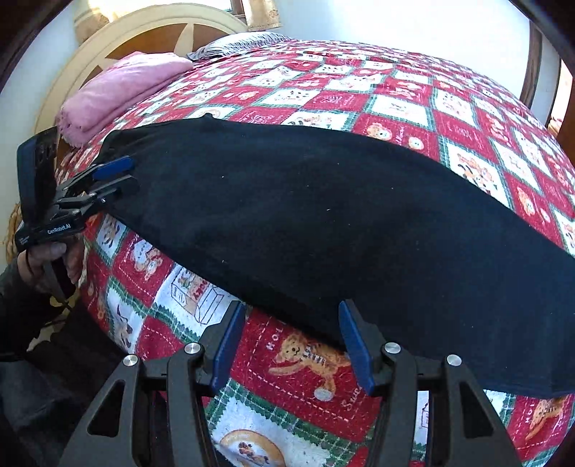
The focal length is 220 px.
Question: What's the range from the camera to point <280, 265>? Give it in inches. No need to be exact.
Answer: 5

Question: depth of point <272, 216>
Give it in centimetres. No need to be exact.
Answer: 14

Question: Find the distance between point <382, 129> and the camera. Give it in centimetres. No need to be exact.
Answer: 19

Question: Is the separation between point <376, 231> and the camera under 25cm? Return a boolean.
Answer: True

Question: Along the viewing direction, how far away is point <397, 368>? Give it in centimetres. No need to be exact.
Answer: 6

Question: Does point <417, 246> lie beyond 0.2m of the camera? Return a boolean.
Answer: False

